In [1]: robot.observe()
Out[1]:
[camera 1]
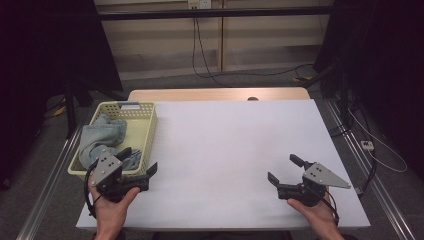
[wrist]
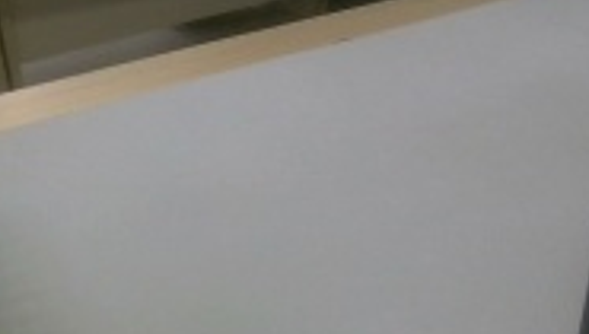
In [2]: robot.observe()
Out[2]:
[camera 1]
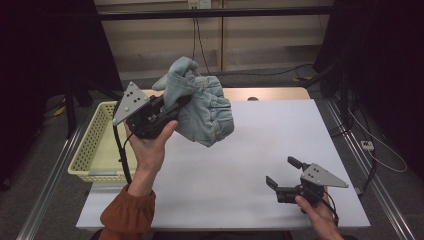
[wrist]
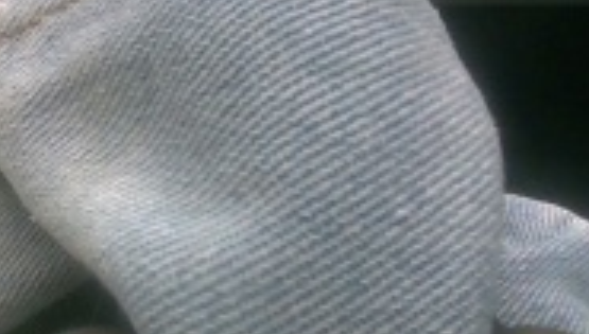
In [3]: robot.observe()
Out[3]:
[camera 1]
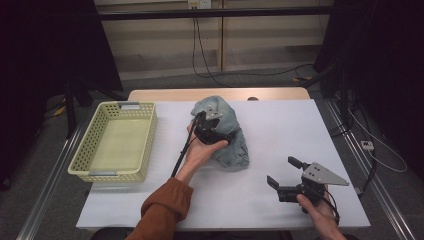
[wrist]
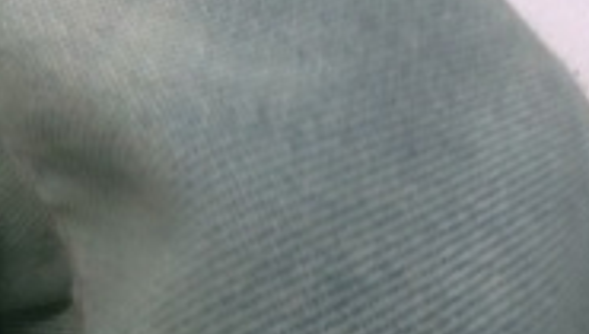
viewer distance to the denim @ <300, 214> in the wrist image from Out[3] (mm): 60
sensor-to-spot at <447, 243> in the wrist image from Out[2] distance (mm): 71
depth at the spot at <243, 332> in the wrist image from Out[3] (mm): 57
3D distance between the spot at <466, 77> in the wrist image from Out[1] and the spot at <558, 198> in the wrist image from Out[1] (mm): 153
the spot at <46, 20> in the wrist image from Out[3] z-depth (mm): 66
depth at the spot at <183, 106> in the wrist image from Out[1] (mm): 471
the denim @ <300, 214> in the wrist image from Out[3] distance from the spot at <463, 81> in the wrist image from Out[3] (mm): 24
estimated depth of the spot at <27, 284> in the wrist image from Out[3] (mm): 80
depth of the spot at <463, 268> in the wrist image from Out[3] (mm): 62
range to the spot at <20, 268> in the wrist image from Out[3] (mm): 80
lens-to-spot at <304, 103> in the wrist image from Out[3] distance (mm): 64
